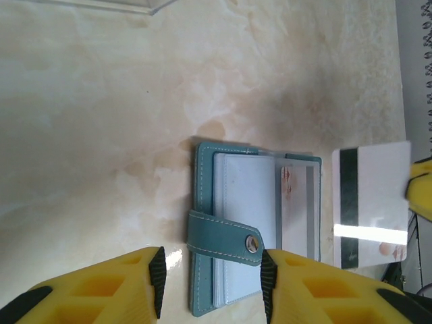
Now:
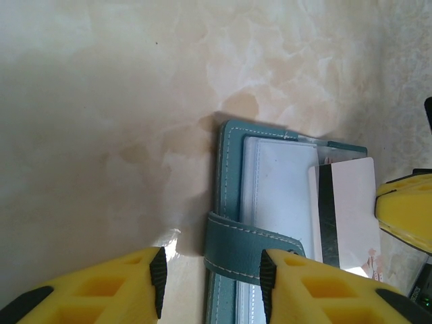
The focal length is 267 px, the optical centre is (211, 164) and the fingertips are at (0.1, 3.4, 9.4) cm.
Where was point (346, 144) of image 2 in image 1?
[302, 155]
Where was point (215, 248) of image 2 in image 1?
[194, 234]
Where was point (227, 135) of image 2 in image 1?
[200, 153]
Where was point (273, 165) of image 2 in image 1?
[237, 174]
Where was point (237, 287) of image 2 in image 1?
[214, 262]
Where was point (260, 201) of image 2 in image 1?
[228, 200]
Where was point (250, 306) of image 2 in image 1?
[224, 278]
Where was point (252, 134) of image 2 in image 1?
[220, 151]
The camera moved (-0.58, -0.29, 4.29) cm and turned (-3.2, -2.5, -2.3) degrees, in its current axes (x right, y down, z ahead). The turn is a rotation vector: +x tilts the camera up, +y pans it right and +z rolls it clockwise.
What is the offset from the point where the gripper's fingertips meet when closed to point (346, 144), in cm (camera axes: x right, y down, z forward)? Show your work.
Match in image 1: (302, 155)
Lens distortion: small
Without the rotation = (302, 155) rotated by (3.2, 2.5, 2.3) degrees = (316, 144)
Disparity in x = 316 - 346 = -30 px
Pixels from centre = 316 - 211 = 105 px
Depth = (focal length × move right - pixels from centre × move ahead) / disparity = (267 × (-0.58) - 105 × 4.29) / (-30) = (-154.86 - 450.45) / (-30) = -605.31 / (-30) = 20.2 cm
Right of the camera = (x - centre x) × depth / focal length = (346 - 211) × 20.2 / 267 = 10.2 cm
Down from the camera = (y - centre y) × depth / focal length = (144 - 164) × 20.2 / 267 = -1.5 cm
Offset = (right, down, depth) - fingertips = (10.2, -1.5, 20.2) - (0.1, 3.4, 9.4) = (10.1, -4.9, 10.8) cm
Between the fingers? no
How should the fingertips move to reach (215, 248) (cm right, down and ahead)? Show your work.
Match in image 1: (194, 234)
Lens distortion: small
Without the rotation = (194, 234) rotated by (3.2, 2.5, 2.3) degrees = (203, 218)
Disparity in y = 218 - 248 = -30 px
Pixels from centre = 218 - 164 = 54 px
Depth = (focal length × move down - pixels from centre × move ahead) / disparity = (267 × (-0.29) - 54 × 4.29) / (-30) = (-77.43 - 231.66) / (-30) = -309.09 / (-30) = 10.3 cm
Right of the camera = (x - centre x) × depth / focal length = (215 - 211) × 10.3 / 267 = 0.2 cm
Down from the camera = (y - centre y) × depth / focal length = (248 - 164) × 10.3 / 267 = 3.2 cm
Offset = (right, down, depth) - fingertips = (0.2, 3.2, 10.3) - (0.1, 3.4, 9.4) = (0.1, -0.2, 0.9) cm
Between the fingers? maybe
